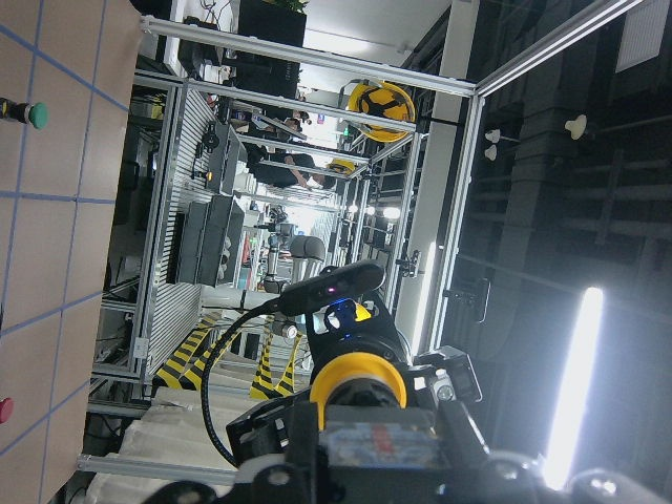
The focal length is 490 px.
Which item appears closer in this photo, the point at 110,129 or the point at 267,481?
the point at 267,481

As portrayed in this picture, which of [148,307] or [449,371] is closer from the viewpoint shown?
[449,371]

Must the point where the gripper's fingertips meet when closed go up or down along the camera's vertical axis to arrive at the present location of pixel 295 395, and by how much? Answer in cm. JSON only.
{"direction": "down", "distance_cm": 2.9}

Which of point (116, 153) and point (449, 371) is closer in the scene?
point (449, 371)

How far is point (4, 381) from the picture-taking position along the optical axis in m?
0.865

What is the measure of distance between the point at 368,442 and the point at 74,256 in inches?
43.81

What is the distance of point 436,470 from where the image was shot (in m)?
0.121

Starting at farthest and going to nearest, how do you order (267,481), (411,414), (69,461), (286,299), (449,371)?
1. (69,461)
2. (286,299)
3. (449,371)
4. (411,414)
5. (267,481)

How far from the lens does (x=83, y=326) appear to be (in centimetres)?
119.2

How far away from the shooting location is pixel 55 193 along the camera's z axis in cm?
94.1

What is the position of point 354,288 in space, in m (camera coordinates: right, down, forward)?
(0.011, 0.025, 0.356)

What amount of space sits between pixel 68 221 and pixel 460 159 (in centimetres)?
98.5

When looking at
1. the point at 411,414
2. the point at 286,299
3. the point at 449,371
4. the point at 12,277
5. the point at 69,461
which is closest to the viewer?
the point at 411,414

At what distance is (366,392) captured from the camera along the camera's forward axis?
17.5 cm

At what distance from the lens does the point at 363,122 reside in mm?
1843

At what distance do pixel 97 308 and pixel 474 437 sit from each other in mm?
1313

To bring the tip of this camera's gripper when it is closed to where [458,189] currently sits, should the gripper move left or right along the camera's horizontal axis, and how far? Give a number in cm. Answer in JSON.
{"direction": "right", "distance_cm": 32.3}

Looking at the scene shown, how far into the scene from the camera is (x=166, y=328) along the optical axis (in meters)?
2.153

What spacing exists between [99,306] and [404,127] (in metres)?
1.224

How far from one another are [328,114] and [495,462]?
1817 millimetres

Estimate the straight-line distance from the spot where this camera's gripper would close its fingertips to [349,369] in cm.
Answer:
3.6

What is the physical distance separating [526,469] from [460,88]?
1.329 meters

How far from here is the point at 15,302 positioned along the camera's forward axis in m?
0.860

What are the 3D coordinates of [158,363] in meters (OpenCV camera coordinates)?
(-0.771, 0.468, 2.076)

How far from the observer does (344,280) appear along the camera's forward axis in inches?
14.03

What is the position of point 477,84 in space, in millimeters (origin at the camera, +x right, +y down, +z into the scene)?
(369, -453, 1300)

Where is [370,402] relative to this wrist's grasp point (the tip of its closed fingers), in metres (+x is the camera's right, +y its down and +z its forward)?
(-0.001, -0.005, 0.011)
